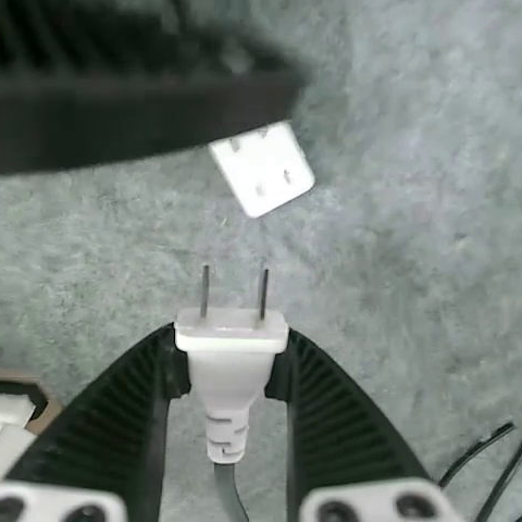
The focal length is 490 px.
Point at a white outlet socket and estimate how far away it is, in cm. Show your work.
Position in the image: (262, 171)
Opposite edges: (227, 183), (299, 147)
Apparent size = √((299 − 227)² + (183 − 147)²) = 80 px
True size ≈ 3.2 cm
Distance = focal length × true size / apparent size = 490 × 3.2 / 80 = 19.6 cm
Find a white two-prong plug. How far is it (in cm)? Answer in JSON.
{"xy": [231, 332], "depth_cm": 11.8}
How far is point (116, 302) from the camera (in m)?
0.232
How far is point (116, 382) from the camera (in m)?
0.102
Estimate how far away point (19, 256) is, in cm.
22.1
